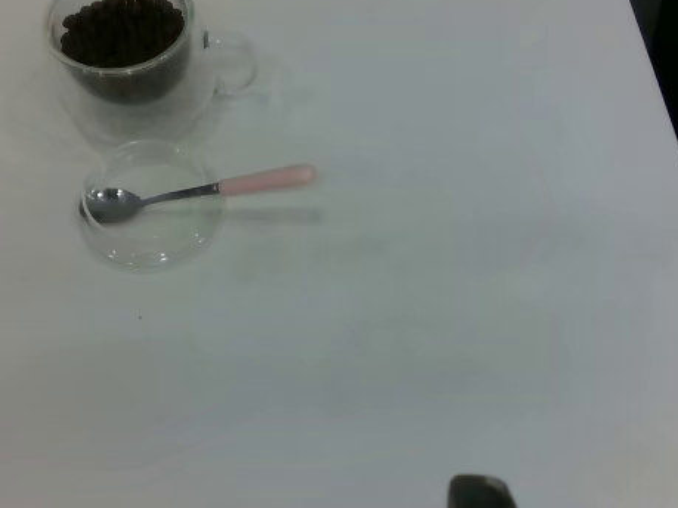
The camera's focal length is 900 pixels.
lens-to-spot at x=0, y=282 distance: 53 centimetres
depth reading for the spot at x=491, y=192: 56 centimetres
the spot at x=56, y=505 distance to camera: 46 centimetres
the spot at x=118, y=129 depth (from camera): 57 centimetres
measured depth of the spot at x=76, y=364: 50 centimetres
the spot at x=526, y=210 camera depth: 55 centimetres
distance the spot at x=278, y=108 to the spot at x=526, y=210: 17 centimetres
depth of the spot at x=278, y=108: 59 centimetres
